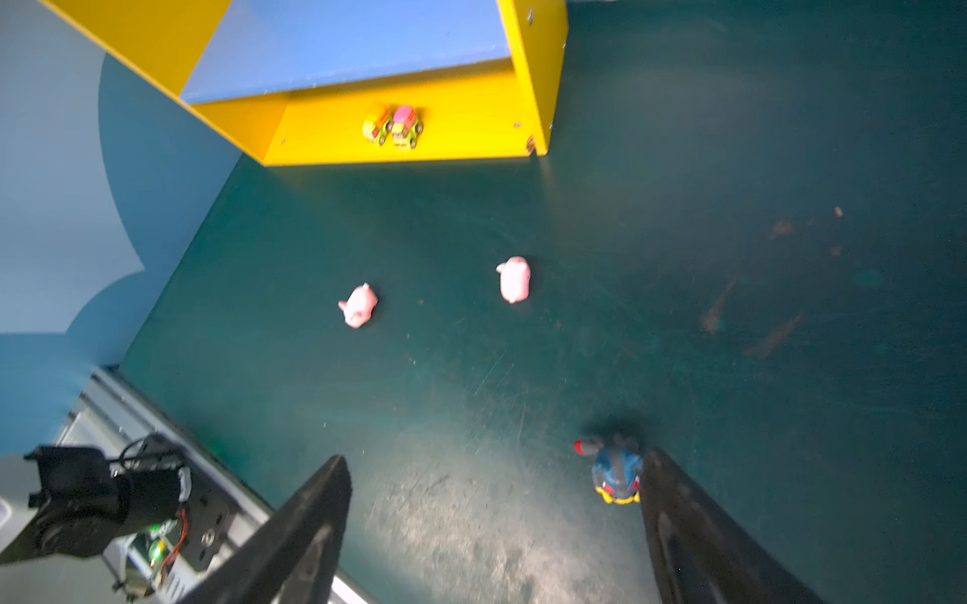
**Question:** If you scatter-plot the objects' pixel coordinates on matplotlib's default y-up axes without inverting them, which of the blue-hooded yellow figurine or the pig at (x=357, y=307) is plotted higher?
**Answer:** The blue-hooded yellow figurine.

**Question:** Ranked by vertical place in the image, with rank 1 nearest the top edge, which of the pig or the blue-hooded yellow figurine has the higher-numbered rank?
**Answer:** The blue-hooded yellow figurine.

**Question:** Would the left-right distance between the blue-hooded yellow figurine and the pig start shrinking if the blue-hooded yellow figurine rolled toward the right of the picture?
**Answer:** No.

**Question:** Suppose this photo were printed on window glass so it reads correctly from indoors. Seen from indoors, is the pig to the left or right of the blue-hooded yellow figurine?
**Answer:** Left.

